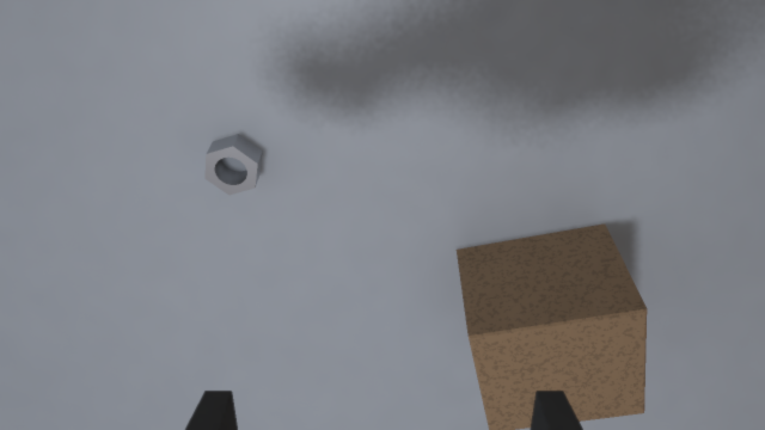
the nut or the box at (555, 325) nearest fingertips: box
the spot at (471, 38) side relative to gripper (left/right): right
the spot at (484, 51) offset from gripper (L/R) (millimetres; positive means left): -35
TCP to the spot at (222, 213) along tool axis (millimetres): 132
